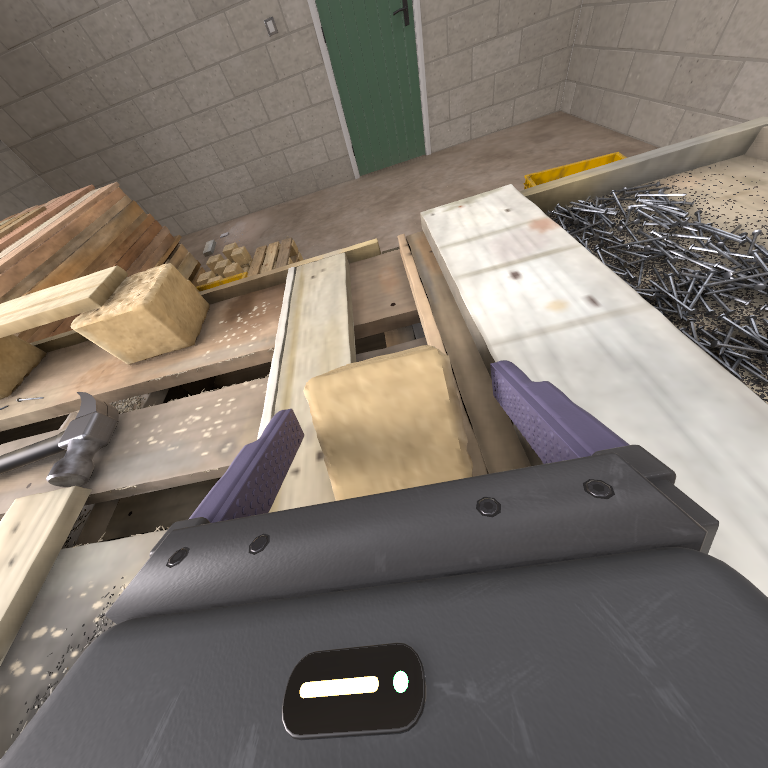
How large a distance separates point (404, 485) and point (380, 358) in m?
0.077

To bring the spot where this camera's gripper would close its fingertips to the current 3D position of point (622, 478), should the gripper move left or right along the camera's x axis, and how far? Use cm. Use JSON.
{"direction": "right", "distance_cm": 4.2}

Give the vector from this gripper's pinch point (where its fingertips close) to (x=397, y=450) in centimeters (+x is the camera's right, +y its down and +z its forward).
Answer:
(0.3, 2.3, -1.8)

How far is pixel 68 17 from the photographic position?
2.137 metres

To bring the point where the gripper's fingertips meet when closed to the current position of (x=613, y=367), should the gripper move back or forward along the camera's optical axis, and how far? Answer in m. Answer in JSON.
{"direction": "forward", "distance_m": 0.025}

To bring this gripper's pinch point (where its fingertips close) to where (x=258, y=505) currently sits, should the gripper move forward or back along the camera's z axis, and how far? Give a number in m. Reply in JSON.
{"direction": "back", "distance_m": 0.044}

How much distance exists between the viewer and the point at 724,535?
0.120 m

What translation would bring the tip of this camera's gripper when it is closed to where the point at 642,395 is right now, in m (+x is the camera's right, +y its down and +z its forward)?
(0.151, -0.003, 0.010)

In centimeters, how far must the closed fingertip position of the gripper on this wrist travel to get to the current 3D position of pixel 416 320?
20.2

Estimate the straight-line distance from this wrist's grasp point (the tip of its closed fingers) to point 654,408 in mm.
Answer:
153

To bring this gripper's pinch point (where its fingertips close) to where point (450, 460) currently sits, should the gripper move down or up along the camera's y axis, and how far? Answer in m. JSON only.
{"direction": "down", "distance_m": 0.027}

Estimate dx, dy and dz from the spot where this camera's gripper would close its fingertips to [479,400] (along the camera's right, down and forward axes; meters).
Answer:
(0.070, 0.003, 0.058)

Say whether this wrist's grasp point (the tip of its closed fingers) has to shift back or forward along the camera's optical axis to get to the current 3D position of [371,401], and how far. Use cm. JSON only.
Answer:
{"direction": "back", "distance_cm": 2.1}

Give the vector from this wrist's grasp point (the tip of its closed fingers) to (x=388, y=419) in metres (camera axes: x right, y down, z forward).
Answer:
(-0.002, 0.007, -0.020)

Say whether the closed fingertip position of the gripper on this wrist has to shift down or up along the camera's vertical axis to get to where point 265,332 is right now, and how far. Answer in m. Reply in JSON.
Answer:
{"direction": "up", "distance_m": 0.079}

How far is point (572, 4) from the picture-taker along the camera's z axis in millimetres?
2365

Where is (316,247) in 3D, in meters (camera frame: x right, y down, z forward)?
(-0.597, -1.208, 2.396)

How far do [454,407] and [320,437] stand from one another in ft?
0.223

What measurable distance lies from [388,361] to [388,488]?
0.064 metres

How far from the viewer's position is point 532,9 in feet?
7.749
